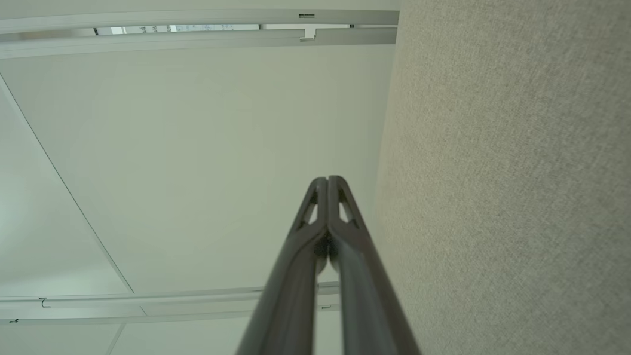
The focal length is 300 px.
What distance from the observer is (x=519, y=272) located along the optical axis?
0.604 feet

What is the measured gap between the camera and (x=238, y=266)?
3.774 feet

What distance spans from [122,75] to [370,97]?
630 mm

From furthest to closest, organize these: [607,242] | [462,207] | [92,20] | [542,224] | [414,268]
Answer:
[92,20], [414,268], [462,207], [542,224], [607,242]

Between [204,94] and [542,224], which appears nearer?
[542,224]

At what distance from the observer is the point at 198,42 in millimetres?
657

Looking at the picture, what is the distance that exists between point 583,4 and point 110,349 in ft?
5.163

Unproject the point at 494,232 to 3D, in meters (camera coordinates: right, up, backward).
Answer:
(0.123, -0.038, -0.202)

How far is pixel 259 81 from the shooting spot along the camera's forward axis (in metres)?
0.734

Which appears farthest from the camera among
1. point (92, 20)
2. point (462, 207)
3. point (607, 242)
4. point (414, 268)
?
point (92, 20)

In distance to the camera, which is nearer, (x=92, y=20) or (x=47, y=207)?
(x=92, y=20)

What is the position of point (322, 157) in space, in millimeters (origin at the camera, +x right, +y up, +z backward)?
(20, 61, -879)

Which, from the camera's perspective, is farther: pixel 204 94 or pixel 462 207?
pixel 204 94

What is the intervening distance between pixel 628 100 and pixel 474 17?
0.406 feet

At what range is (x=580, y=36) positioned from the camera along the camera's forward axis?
0.420 ft

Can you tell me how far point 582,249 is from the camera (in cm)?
14.1

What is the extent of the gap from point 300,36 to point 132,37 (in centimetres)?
38.4

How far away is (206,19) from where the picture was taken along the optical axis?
0.639 m

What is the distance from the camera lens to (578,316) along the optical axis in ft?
0.486

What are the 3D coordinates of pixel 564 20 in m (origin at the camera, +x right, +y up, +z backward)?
(0.122, 0.077, -0.134)

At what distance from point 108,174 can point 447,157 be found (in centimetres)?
95.6

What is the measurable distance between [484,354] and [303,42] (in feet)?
2.184

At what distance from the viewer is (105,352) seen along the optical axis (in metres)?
1.147
